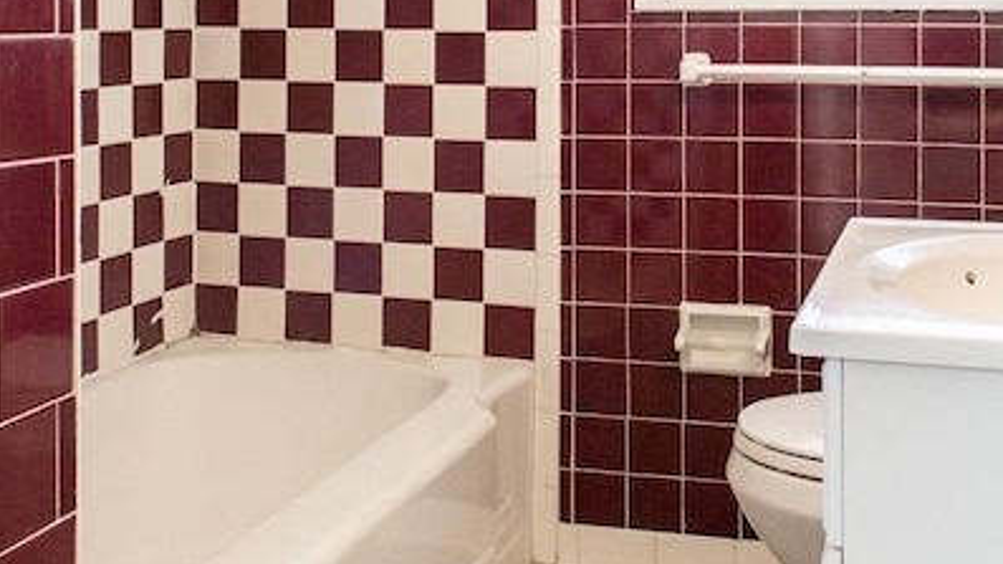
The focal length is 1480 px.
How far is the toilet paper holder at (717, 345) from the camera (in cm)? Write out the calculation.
Opposite edges: (673, 341), (773, 341)
Real size ≈ 19.1 cm
Size in pixels = 773 - 673 = 100 px
Distance from the camera = focal length * real size / size in pixels = 1480 * 19.1 / 100 = 282.7 cm
